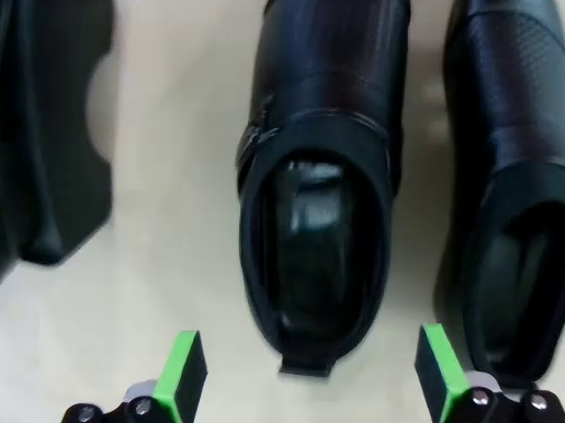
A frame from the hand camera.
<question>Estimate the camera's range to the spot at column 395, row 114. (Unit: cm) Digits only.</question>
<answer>17</answer>
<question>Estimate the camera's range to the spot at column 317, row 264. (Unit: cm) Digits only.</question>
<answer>18</answer>
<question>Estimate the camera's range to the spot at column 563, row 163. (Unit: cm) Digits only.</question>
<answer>15</answer>
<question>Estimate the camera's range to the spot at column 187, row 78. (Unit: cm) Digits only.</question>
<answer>26</answer>
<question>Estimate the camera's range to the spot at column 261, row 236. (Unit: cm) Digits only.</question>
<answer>19</answer>
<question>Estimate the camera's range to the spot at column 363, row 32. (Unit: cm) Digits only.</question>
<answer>18</answer>
